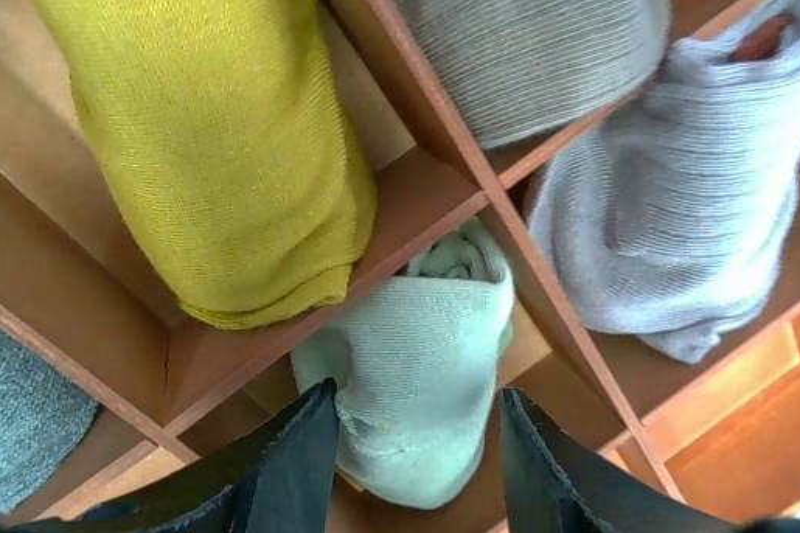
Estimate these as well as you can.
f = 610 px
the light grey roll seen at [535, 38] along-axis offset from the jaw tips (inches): 1.0
